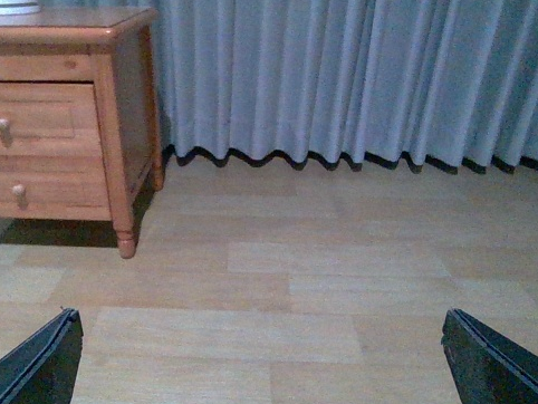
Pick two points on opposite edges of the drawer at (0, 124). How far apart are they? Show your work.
True span ≈ 13.9 cm
Edges: (0, 154), (1, 82)
Span in pixels = sqrt((1 - 0)^2 + (154 - 82)^2) = 72 px
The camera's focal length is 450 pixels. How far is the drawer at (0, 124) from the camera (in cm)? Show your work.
Distance from the camera = focal length * true span / span in pixels = 450 * 13.9 / 72 = 86.9 cm
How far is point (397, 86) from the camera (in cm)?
120.4
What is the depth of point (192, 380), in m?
0.75
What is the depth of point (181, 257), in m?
1.05
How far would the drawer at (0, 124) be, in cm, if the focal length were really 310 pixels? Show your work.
Distance from the camera = focal length * true span / span in pixels = 310 * 13.9 / 72 = 59.8 cm
